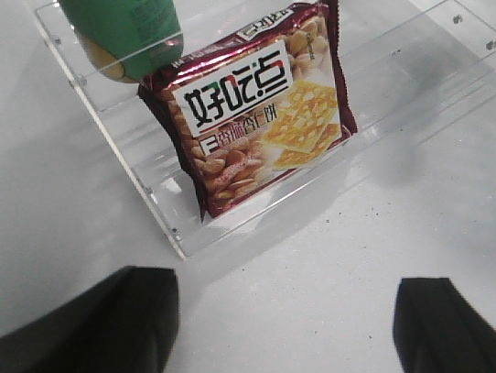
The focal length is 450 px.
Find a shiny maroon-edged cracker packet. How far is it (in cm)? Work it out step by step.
Location: (251, 107)
Edges: (176, 148), (339, 63)
Size in the image = √((339 - 176)² + (148 - 63)²) = 184 px
True size ≈ 13.3 cm
Distance from the camera = focal length × true size / size in the image = 450 × 13.3 / 184 = 32.5 cm
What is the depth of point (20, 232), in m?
0.361
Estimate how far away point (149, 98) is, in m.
0.273
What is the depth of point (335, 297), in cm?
33.0
